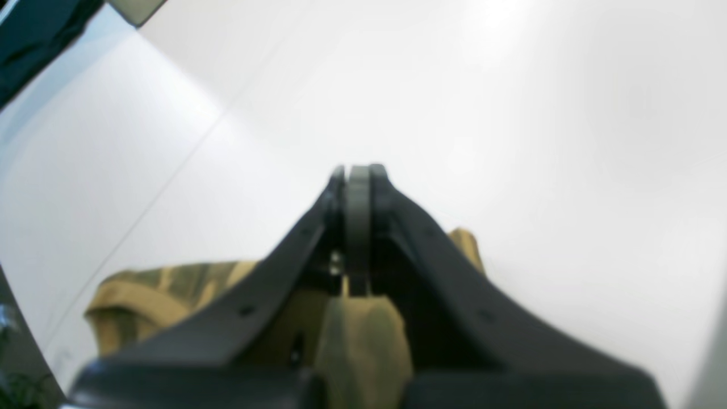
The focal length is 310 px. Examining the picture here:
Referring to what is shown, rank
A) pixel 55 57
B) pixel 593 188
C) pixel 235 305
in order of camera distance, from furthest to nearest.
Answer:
pixel 55 57 → pixel 593 188 → pixel 235 305

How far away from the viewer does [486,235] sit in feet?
0.728

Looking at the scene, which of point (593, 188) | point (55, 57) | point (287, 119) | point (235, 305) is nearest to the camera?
point (235, 305)

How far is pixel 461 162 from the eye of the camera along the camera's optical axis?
9.64 inches

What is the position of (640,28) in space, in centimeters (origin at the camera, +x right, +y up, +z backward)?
(21.8, 14.0, -24.2)

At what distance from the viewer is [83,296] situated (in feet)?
0.963

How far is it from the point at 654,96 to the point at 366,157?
0.715 ft

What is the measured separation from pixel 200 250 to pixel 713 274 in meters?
0.369

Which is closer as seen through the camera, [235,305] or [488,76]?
[235,305]

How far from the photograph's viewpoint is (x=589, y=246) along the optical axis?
0.205 meters

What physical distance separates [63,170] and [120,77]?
129mm

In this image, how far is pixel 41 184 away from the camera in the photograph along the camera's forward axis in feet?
1.174

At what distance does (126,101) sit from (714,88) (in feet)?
1.805

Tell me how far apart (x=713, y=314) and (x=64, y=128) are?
0.628 m

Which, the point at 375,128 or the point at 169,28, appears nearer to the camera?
the point at 375,128

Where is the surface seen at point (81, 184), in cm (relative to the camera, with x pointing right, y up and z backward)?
(-31.2, 2.2, -34.0)

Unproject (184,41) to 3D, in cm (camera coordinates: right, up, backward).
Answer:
(-21.6, 19.6, -37.1)

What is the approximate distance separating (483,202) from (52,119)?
521 millimetres

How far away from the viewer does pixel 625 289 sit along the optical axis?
0.630 feet

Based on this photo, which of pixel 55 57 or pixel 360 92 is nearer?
pixel 360 92

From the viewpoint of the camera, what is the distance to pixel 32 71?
1.419ft

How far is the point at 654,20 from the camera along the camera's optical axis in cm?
24.2

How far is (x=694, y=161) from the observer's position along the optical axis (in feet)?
0.674
